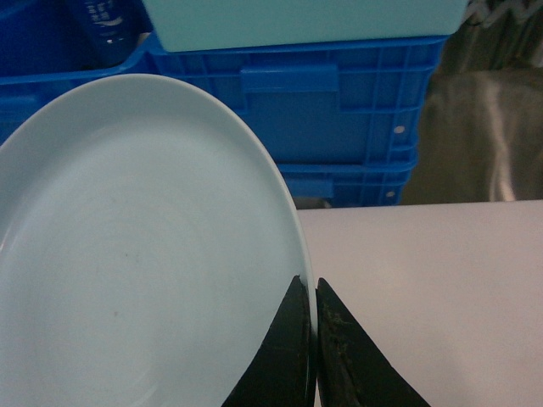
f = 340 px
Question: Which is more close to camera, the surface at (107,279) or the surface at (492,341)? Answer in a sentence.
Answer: Of the surface at (107,279) and the surface at (492,341), nearest the camera position is the surface at (107,279).

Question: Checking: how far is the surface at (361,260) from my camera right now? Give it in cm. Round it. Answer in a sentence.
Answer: The estimated depth of the surface at (361,260) from the camera is 41 cm.

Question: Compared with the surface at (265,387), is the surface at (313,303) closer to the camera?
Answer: no

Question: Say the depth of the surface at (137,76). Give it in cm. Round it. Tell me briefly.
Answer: The surface at (137,76) sits 13 cm from the camera.

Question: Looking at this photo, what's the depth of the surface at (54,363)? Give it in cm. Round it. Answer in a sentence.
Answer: Looking through the camera, the surface at (54,363) is about 14 cm away.

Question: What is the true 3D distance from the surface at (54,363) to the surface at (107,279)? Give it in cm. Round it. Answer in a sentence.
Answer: The real-world distance between the surface at (54,363) and the surface at (107,279) is approximately 4 cm.

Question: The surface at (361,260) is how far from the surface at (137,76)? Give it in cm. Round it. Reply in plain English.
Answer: Straight-line distance, the surface at (137,76) to the surface at (361,260): 34 cm.

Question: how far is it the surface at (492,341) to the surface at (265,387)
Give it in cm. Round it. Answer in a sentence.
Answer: The segment joining the surface at (492,341) and the surface at (265,387) has a length of 36 cm.

